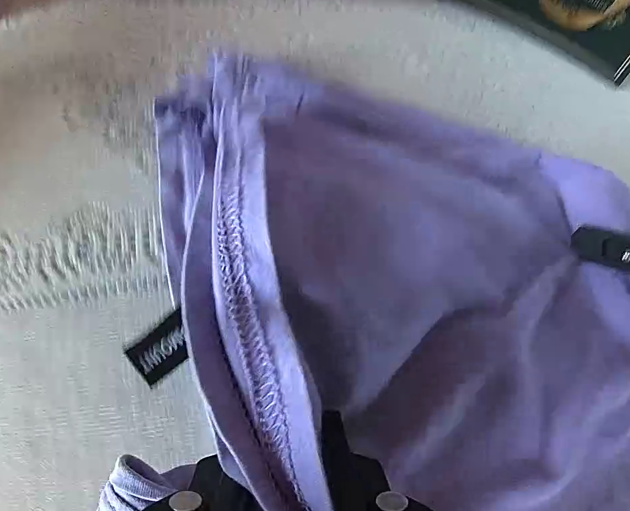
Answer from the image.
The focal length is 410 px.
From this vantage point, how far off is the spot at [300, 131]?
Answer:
Depth: 0.18 meters.
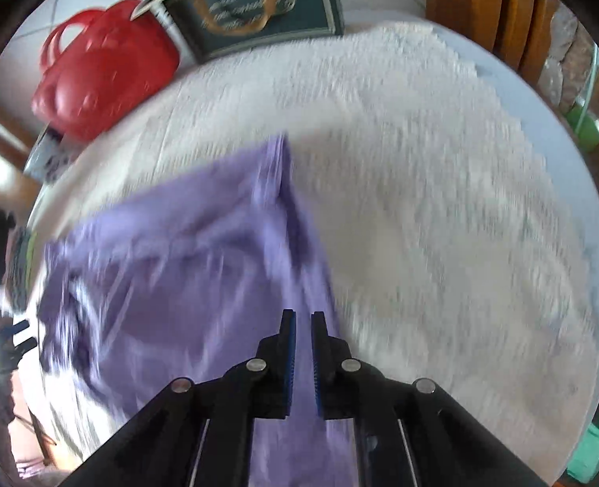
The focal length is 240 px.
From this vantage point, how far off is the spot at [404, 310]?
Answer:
Depth: 0.15 meters.
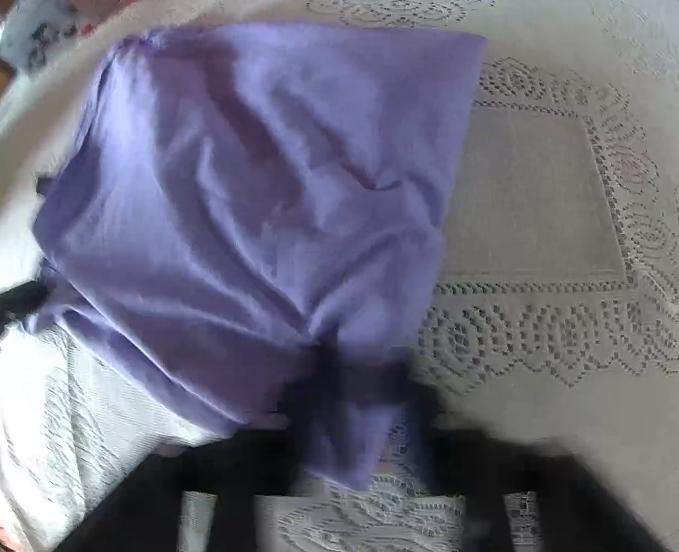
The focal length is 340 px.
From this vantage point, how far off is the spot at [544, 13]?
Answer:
Depth: 0.16 meters.
